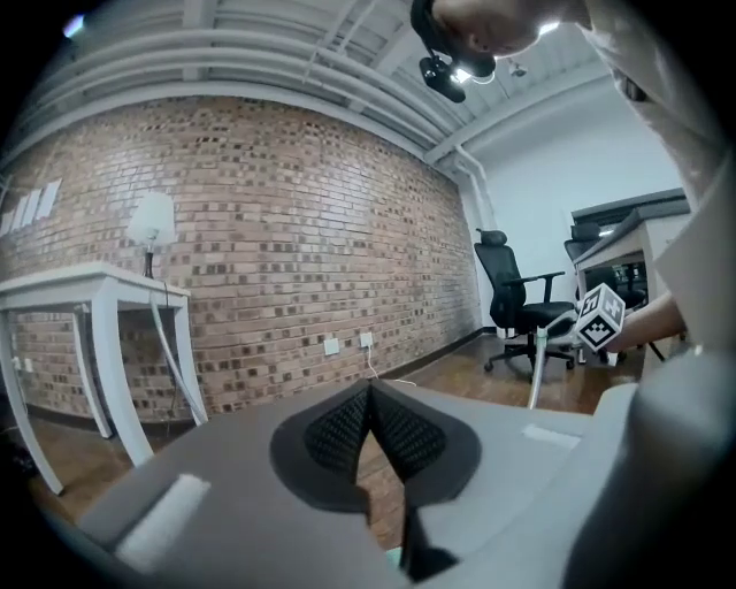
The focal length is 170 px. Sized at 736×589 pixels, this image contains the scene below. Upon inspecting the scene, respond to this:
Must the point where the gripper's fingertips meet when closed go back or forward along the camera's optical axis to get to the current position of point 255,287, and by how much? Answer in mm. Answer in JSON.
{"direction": "forward", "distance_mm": 717}

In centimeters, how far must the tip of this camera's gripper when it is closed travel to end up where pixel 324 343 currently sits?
96.3

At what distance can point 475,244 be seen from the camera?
1252mm

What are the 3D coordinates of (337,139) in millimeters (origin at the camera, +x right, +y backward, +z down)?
(-252, -1194, -1335)

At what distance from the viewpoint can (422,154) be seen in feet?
6.203

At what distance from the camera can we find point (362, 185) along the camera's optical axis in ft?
4.221

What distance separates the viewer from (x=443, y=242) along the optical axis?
183.4cm

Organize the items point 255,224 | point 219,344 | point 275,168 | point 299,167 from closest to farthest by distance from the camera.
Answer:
point 219,344
point 255,224
point 275,168
point 299,167

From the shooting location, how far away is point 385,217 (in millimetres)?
1383

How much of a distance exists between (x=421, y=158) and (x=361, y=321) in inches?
87.19

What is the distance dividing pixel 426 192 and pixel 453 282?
3.583 ft

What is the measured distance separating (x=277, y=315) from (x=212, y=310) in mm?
343

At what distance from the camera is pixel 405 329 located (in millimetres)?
1370

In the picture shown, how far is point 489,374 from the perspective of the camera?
105.1 cm

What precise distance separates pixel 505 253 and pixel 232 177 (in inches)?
84.17

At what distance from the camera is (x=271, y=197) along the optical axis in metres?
0.898

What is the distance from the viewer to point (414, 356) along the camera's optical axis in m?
1.402

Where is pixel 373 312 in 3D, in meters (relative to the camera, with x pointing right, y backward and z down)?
(0.046, -1.216, 0.132)

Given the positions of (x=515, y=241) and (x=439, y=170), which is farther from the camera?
(x=439, y=170)

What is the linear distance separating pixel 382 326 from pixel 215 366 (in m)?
1.057

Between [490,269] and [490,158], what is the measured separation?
1985 mm

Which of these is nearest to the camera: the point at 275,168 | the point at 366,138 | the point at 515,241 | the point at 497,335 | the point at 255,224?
the point at 255,224

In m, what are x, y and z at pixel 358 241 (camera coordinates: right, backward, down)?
(-0.060, -1.211, -0.379)

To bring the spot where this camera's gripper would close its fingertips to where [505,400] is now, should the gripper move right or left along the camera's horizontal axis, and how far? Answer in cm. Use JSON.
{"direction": "right", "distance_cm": 75.7}

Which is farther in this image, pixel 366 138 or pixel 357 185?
pixel 366 138

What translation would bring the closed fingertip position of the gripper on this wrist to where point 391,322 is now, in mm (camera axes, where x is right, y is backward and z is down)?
(182, -1191, 169)
